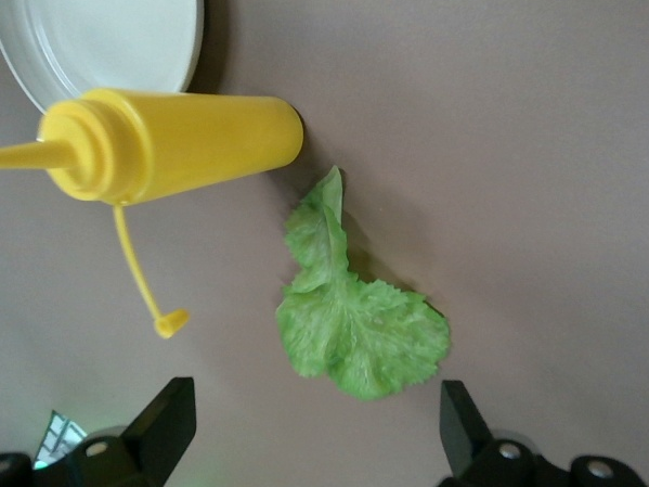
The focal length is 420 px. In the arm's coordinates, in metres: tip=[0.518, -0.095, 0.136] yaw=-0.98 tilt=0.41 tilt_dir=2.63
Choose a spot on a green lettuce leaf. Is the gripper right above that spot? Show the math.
Green lettuce leaf: pixel (374, 335)
Where the gripper would land: (402, 271)
Offset right in the image ≈ -0.015 m
Offset up in the image ≈ -0.044 m
Image right, in the arm's axes = (cos(yaw), sin(yaw)) = (cos(-0.98), sin(-0.98)) = (0.557, -0.830)
Image up, in the arm's axes = (-sin(yaw), cos(yaw)) = (0.830, 0.557)
Move = offset right · image right + offset up · image up = -0.015 · (0.557, -0.830) + (-0.044) · (0.830, 0.557) = (-0.045, -0.012) m
Target = tip + move = (0.518, -0.095) + (-0.045, -0.012) = (0.473, -0.107) m
Length of the move = √((-0.045)² + (-0.012)²) = 0.047 m
Lined up (within 0.02 m)? 0.047 ≥ 0.02, so no
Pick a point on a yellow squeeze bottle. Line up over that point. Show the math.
Yellow squeeze bottle: pixel (116, 148)
Where the gripper would land: (402, 271)
Offset right in the image ≈ -0.076 m
Offset up in the image ≈ 0.092 m
Image right, in the arm's axes = (cos(yaw), sin(yaw)) = (cos(-0.98), sin(-0.98)) = (0.557, -0.830)
Image up, in the arm's axes = (-sin(yaw), cos(yaw)) = (0.830, 0.557)
Move = offset right · image right + offset up · image up = -0.076 · (0.557, -0.830) + 0.092 · (0.830, 0.557) = (0.034, 0.114) m
Target = tip + move = (0.518, -0.095) + (0.034, 0.114) = (0.552, 0.019) m
Length of the move = √(0.034² + 0.114²) = 0.119 m
Lined up already (within 0.02 m)? 0.119 ≥ 0.02, so no
